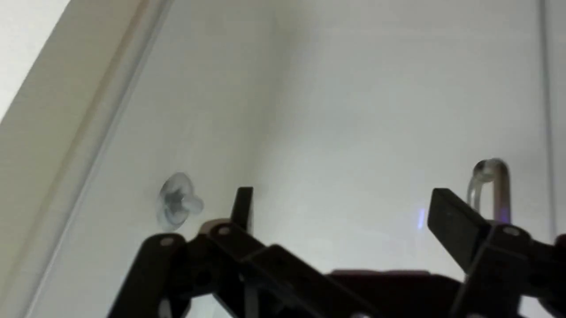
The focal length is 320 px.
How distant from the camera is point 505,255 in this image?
0.094m

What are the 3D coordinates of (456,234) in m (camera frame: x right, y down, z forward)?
(0.071, 0.031, 0.135)

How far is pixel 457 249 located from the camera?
0.433 ft

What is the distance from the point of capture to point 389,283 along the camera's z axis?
90 mm

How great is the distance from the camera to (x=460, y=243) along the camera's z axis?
132 millimetres

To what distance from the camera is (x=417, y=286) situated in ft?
0.296

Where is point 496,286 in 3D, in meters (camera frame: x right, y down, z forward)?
(0.054, 0.032, 0.083)

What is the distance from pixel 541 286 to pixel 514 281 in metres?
0.050

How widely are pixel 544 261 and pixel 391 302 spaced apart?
0.066 meters

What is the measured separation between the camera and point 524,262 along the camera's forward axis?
0.091 metres

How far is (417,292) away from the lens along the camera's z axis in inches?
3.50

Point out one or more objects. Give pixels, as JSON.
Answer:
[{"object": "handle", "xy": [501, 190]}]

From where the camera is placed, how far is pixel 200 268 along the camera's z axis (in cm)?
11.1

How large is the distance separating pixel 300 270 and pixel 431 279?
3.9 centimetres
